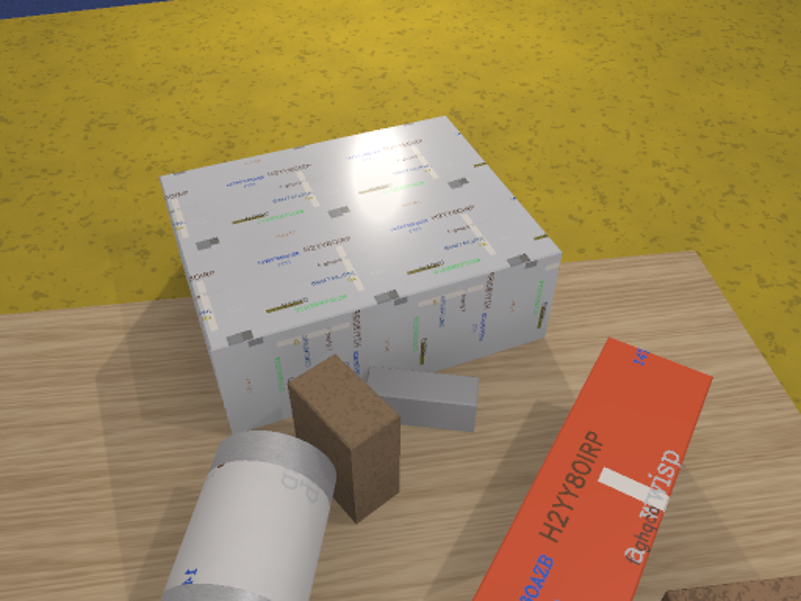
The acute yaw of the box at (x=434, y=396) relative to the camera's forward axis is 83°.
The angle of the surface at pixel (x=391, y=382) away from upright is 90°.
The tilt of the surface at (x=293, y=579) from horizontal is 58°.
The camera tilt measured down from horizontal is 44°.
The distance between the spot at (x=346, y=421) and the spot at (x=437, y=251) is 4.4 inches.
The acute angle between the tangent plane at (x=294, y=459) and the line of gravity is 61°.
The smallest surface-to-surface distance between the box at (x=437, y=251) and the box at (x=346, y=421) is 0.7 inches.
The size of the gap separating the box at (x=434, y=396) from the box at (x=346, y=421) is 0.5 inches.
